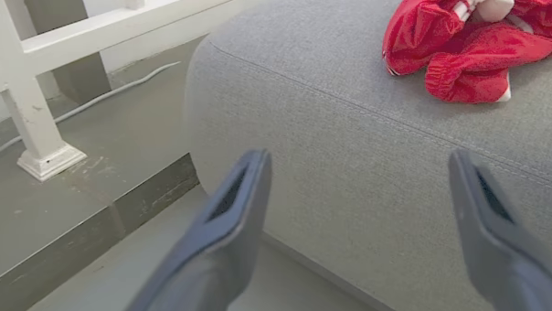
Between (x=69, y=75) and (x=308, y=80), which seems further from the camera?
(x=69, y=75)

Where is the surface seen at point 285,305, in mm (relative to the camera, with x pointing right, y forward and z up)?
(14, 597, -196)

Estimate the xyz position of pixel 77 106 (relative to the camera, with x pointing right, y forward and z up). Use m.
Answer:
(-0.360, 0.872, 0.091)

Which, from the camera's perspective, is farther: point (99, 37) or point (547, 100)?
point (99, 37)

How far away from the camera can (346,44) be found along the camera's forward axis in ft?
1.46

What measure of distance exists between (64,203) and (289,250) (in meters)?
0.33

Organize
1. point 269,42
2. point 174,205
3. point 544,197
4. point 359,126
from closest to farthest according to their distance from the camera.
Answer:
point 544,197 → point 359,126 → point 269,42 → point 174,205

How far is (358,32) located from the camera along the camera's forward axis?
455mm

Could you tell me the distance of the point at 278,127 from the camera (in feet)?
1.48

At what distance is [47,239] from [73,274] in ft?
0.23

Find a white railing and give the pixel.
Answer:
(26, 34)

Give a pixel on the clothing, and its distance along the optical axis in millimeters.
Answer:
[483, 22], 349 millimeters

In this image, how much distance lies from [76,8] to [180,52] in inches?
9.13

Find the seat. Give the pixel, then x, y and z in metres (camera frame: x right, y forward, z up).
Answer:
(491,135), at (0.176, 0.343, 0.016)

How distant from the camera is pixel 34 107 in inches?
26.36

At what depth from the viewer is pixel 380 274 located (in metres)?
0.45

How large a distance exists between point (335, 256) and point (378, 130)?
162 mm

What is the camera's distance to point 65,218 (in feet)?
2.12

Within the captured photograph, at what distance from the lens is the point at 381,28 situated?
0.45 metres

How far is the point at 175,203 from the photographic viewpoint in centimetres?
75.3
